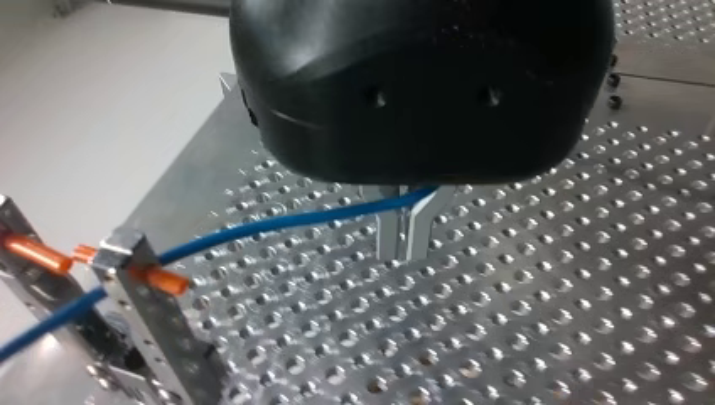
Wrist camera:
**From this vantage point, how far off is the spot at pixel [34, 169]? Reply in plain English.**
I'd estimate 48.6 inches.

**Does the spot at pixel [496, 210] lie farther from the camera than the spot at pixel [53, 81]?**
No.

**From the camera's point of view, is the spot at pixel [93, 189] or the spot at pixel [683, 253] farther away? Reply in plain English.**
The spot at pixel [93, 189] is deeper.

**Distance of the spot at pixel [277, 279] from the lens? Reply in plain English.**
Roughly 11.0 inches from the viewpoint.

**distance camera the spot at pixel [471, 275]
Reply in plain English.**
Around 11.0 inches.

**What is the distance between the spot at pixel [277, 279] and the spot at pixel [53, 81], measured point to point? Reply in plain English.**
Estimated: 60.1 inches.

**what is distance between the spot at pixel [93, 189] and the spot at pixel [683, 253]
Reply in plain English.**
Roughly 47.0 inches.

